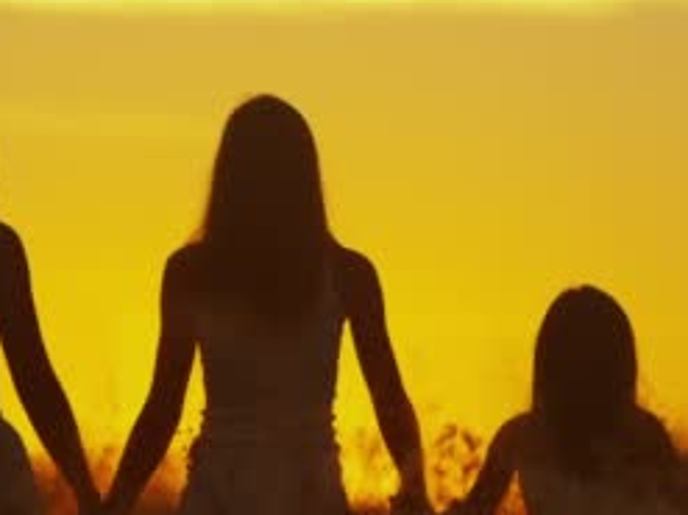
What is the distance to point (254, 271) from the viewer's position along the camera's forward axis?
40.7ft

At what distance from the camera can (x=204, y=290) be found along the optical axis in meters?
12.4

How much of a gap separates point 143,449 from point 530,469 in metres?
1.19

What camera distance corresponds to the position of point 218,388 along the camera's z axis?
12.4 meters

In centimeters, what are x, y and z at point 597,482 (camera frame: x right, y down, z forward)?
(76, 68, 1274)

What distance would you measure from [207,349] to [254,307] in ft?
0.63

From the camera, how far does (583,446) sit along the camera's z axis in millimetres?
12987

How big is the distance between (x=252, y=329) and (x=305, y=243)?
0.30 meters

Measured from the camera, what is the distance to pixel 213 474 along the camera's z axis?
12424mm

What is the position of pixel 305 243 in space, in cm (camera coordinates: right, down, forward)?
(-11, -4, 1241)

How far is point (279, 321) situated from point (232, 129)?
611 mm

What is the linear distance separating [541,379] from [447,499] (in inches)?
23.9

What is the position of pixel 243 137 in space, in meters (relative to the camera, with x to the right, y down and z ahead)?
(-0.29, -0.35, 12.47)

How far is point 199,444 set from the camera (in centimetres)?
1250

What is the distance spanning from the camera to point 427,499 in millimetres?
12486

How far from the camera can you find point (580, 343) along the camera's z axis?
1291 centimetres

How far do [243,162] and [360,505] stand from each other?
3.49 ft

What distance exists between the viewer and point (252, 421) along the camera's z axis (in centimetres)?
1239
